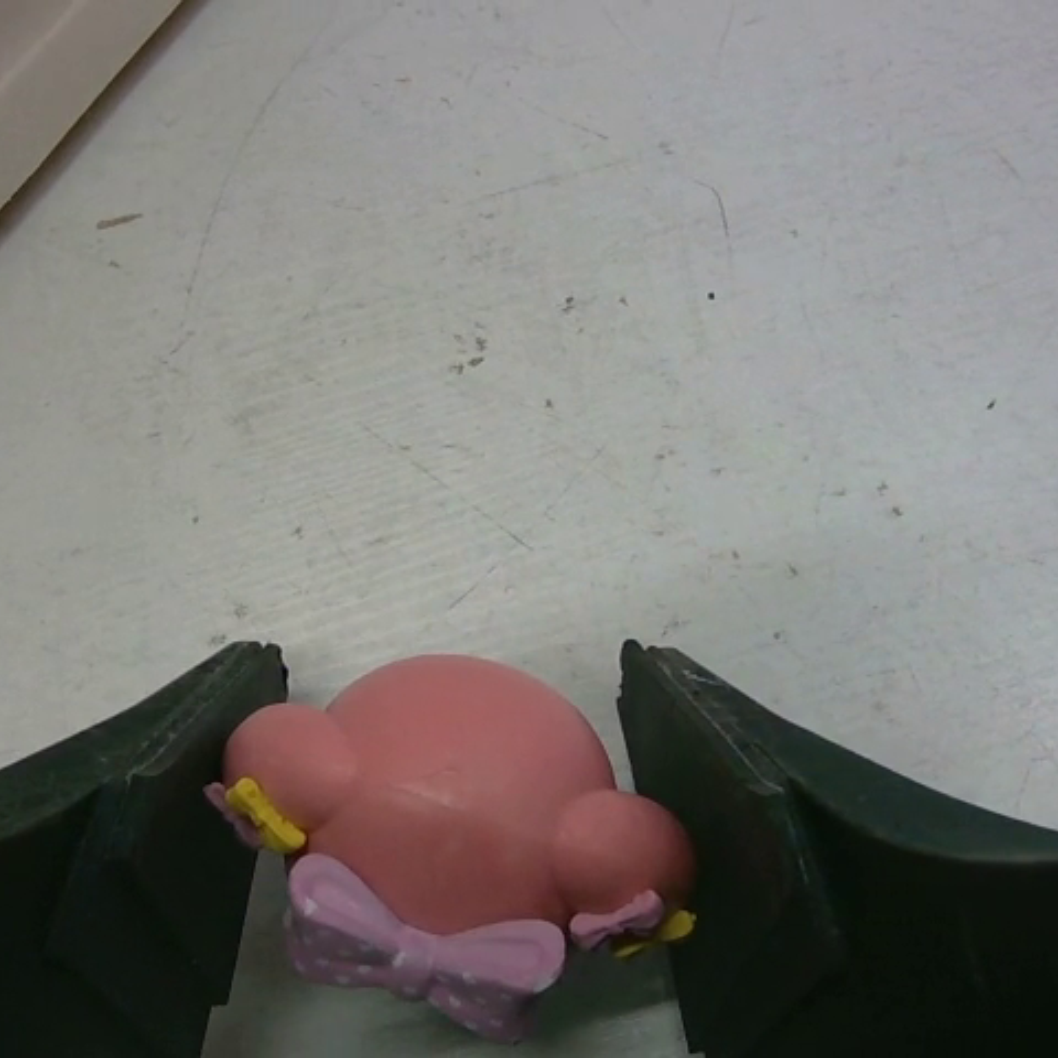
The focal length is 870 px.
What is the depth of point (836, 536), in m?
0.16
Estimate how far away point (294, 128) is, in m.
0.24
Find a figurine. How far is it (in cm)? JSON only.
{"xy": [450, 816], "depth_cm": 9.5}
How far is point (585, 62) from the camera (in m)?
0.24
